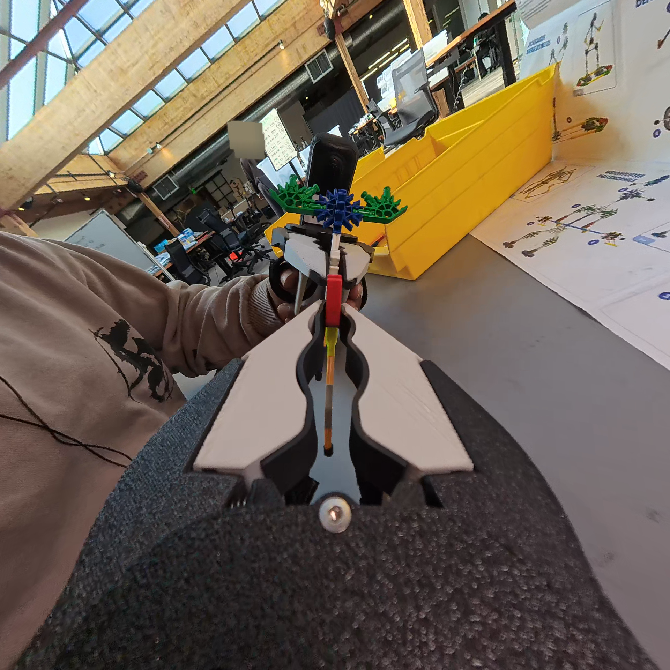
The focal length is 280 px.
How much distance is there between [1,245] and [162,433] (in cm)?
38.6

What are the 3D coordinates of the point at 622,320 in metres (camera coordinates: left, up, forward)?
(-0.176, 0.009, 0.172)

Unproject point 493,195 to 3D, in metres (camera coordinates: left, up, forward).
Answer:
(-0.196, 0.173, 0.349)

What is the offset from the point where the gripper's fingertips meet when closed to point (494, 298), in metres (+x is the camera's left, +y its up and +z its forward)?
(-0.139, 0.017, 0.092)

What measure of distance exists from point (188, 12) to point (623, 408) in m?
6.278

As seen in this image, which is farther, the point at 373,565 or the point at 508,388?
the point at 508,388

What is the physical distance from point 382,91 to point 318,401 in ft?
19.407

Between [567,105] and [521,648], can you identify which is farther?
[567,105]

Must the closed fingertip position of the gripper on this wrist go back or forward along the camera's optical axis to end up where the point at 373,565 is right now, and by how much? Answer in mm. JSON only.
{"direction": "back", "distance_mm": 107}

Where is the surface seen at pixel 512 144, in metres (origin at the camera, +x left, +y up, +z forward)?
(-0.210, 0.225, 0.333)

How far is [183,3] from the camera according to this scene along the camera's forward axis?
12.680 feet

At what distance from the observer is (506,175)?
0.347m

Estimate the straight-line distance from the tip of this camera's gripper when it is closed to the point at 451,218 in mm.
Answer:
254

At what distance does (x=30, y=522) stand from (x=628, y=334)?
0.412 meters

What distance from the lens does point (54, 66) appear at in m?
4.788

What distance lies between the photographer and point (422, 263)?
1.088ft

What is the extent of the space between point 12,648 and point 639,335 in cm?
41.8

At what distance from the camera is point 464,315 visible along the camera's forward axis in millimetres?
249

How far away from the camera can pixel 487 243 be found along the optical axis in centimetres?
31.4

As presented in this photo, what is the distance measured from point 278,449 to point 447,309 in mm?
240

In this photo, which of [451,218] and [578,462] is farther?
[451,218]

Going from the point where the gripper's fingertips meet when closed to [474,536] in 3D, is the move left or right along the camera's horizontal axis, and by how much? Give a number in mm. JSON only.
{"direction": "right", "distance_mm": 24}

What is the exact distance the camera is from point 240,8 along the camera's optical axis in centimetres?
399.7

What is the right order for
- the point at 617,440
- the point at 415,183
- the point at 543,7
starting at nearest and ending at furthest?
the point at 617,440 → the point at 415,183 → the point at 543,7

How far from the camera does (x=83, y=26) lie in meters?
4.619

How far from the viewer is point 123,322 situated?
34.0 cm

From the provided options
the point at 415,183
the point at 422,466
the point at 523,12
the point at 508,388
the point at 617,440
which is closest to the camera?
the point at 422,466
